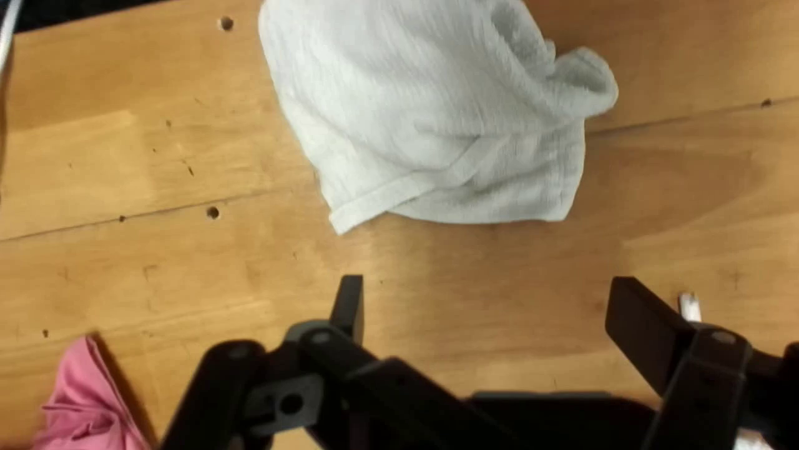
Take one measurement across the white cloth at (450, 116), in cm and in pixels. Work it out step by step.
Actual size ~ 19.7 cm
Endpoints: (286, 116), (588, 116)
Size in pixels = 588 - 286 = 302 px
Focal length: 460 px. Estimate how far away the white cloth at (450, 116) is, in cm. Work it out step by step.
Distance = focal length * actual size / size in pixels = 460 * 19.7 / 302 = 30.0 cm
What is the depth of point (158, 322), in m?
0.349
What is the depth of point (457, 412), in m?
0.082
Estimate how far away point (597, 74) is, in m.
0.286
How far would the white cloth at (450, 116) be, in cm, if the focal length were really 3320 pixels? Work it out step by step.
Distance = focal length * actual size / size in pixels = 3320 * 19.7 / 302 = 216.6 cm
